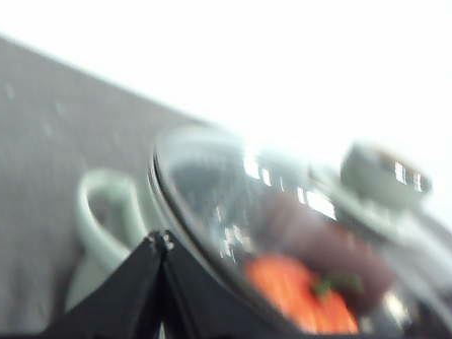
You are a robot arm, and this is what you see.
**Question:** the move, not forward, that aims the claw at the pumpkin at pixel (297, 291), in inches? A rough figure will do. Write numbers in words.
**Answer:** right three inches / down four inches

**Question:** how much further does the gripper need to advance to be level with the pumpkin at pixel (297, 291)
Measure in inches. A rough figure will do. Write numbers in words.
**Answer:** five inches

